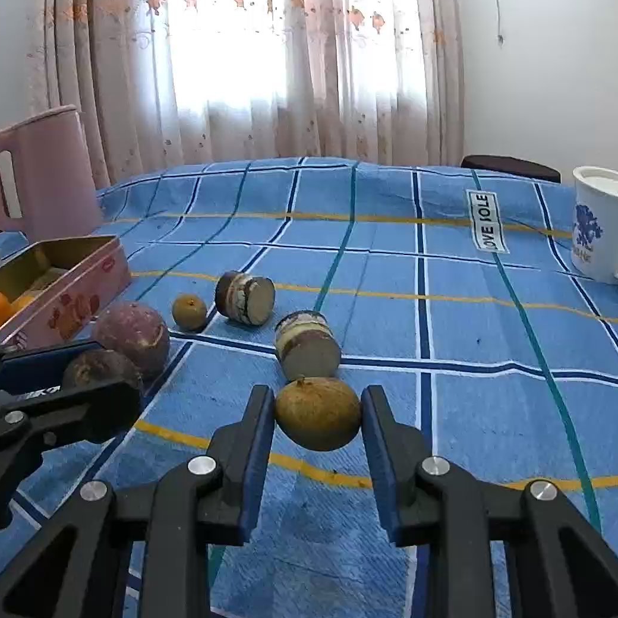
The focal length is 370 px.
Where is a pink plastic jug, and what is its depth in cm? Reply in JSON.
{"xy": [47, 143], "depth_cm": 39.6}
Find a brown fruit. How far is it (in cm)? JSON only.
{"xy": [318, 411], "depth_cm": 10.8}
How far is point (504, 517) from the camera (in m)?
0.06
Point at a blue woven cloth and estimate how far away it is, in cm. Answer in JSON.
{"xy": [533, 379], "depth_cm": 17.8}
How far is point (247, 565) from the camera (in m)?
0.11
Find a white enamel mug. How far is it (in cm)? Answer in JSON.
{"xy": [612, 237], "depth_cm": 24.7}
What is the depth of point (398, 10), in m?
1.50
